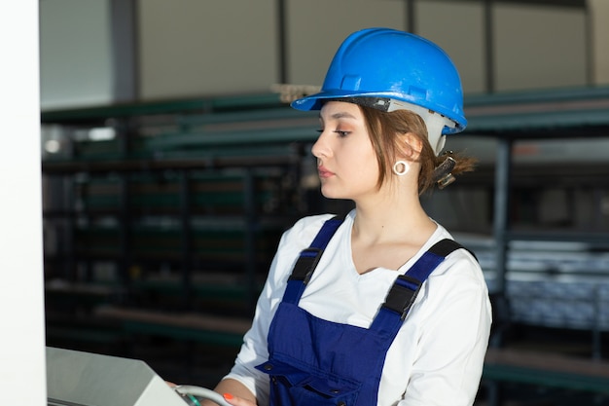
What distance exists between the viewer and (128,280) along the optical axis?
5.26 metres

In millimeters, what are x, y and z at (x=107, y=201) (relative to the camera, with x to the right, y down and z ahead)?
(-1458, -14, 5820)

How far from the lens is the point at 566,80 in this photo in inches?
346

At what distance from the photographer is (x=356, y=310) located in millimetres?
1245

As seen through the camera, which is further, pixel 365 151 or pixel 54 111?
pixel 54 111

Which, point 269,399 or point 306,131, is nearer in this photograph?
point 269,399

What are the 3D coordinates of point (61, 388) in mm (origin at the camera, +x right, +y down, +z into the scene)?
(-264, 202, 854)

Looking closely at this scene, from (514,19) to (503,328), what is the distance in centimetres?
575

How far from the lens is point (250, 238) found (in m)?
4.47

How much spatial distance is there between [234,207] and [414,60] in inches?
152

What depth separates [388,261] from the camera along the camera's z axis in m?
1.30

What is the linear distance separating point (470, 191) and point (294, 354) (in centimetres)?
737

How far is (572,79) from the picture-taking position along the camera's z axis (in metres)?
8.86

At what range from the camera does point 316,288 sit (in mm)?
1318

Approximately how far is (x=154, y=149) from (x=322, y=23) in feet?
10.0

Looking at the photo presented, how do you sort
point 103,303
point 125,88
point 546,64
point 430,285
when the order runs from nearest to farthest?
1. point 430,285
2. point 103,303
3. point 125,88
4. point 546,64

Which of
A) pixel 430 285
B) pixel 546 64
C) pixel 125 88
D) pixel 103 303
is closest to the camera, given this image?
pixel 430 285

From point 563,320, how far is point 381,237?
2597 mm

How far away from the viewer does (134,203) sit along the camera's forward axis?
554cm

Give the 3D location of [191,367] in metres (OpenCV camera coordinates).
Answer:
(-0.66, 0.95, 4.57)

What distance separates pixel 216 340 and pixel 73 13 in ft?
13.5

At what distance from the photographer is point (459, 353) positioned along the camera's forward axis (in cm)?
115
